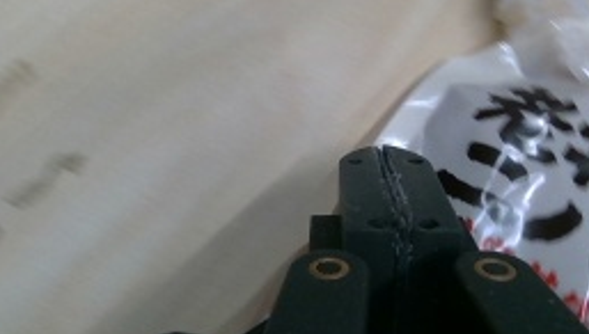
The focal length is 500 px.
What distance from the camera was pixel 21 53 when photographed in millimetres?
129

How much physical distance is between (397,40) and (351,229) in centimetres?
7.3

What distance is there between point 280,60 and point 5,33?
69 millimetres

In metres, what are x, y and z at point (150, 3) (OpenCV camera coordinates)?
(-0.037, -0.043, 0.133)

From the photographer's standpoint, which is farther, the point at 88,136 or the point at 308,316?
the point at 88,136

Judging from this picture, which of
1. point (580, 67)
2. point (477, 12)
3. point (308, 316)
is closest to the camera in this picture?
point (308, 316)

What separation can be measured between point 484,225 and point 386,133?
36 mm

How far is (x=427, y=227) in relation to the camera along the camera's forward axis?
3.02 inches

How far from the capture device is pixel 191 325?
113 mm

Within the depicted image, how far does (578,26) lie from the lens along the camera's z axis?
11.4cm

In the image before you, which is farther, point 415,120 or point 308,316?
point 415,120

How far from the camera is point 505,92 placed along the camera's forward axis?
0.352ft

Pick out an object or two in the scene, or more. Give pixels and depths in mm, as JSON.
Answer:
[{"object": "white spouted pouch", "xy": [583, 181], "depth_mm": 96}]

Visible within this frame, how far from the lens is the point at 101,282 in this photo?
0.378ft

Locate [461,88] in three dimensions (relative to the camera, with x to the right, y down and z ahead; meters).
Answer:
(0.040, -0.019, 0.116)

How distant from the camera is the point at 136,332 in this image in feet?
0.370

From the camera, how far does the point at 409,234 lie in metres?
0.074
